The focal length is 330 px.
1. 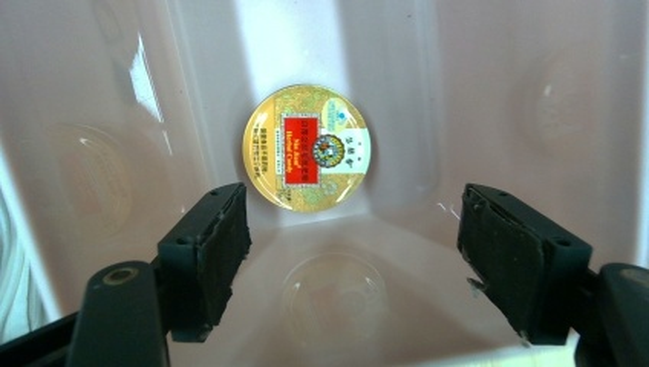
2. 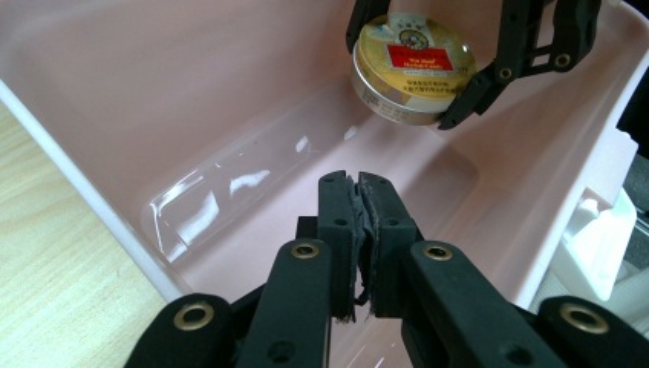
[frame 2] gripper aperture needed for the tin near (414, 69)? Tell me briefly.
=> It's about 6.2cm across.
